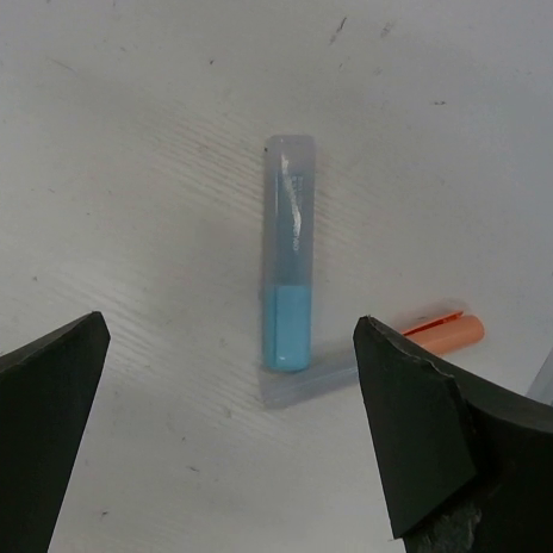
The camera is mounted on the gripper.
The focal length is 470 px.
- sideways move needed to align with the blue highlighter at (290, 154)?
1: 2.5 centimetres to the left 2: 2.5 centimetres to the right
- 2: 2.5 centimetres to the right
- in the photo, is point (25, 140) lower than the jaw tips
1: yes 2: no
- 2: no
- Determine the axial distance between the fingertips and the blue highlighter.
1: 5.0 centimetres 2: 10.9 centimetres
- 2: 10.9 centimetres
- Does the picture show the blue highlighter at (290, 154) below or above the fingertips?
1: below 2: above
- 2: above
